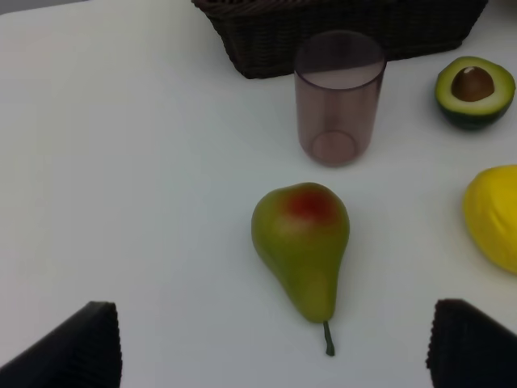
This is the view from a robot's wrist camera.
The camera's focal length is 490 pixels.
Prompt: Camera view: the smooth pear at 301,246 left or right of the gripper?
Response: Right

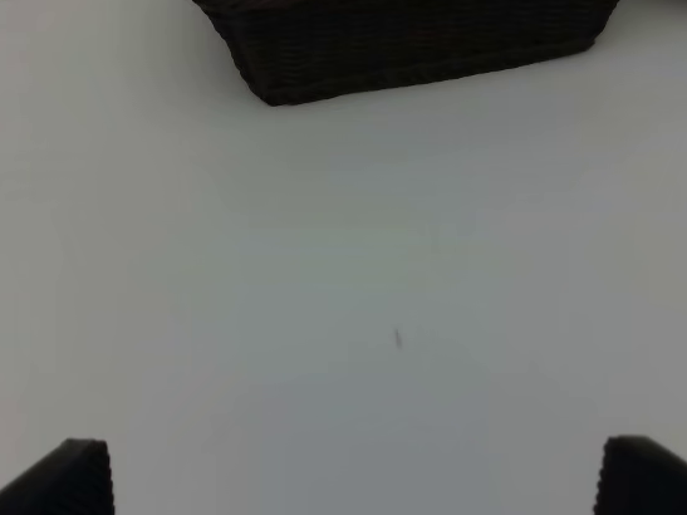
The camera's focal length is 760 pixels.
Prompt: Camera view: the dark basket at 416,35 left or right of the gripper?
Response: Right

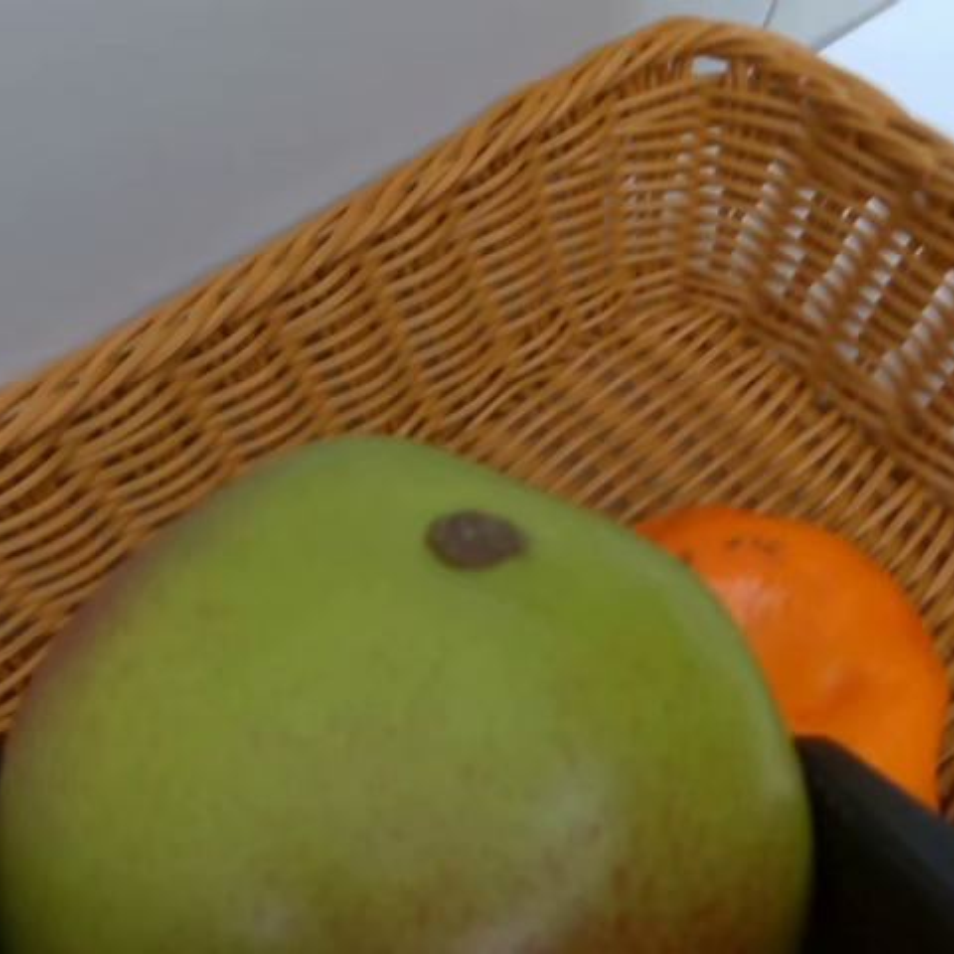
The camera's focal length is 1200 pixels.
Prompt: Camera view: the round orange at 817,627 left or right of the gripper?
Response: Right

